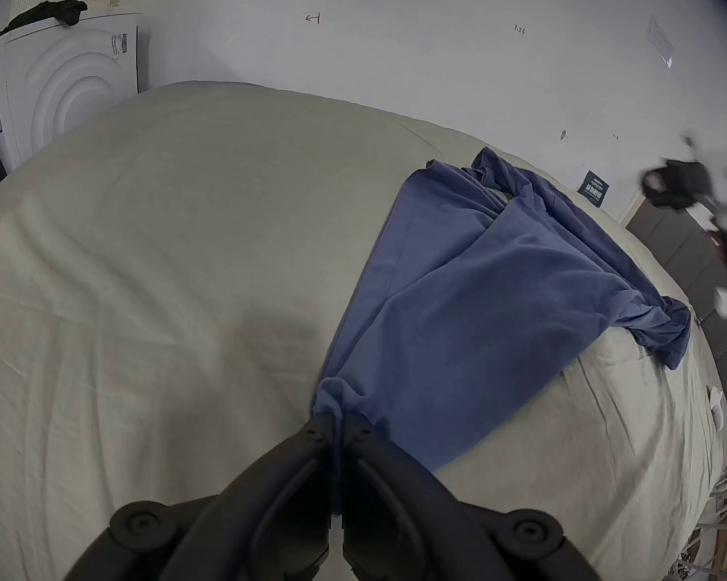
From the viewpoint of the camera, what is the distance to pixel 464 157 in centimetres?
50.9

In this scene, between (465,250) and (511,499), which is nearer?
(511,499)

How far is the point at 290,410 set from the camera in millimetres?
118

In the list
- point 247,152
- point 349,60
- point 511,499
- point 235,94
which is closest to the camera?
point 511,499

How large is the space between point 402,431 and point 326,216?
0.175 m

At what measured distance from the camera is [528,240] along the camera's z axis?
0.252 meters

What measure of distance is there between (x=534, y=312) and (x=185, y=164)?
0.367m

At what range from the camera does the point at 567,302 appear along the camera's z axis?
0.208 m

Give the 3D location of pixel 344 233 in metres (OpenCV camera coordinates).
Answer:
(-0.015, -0.045, 0.215)

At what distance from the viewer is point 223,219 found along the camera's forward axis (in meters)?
0.193

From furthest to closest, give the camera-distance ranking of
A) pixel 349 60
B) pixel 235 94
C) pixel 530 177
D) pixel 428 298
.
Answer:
pixel 349 60, pixel 235 94, pixel 530 177, pixel 428 298

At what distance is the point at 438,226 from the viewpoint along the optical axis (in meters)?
0.244

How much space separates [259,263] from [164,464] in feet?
0.434

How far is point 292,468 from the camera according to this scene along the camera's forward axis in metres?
0.066

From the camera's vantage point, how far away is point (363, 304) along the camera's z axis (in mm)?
168

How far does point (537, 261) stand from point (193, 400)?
285mm

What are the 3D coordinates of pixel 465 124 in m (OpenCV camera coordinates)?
(0.366, -0.583, 0.817)

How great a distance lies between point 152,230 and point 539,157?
121.7 centimetres

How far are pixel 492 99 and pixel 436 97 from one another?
0.669 feet

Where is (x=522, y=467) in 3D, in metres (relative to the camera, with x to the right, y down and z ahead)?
(0.096, 0.102, 0.123)

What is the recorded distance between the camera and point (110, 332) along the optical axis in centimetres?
11.0

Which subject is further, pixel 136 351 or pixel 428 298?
pixel 428 298
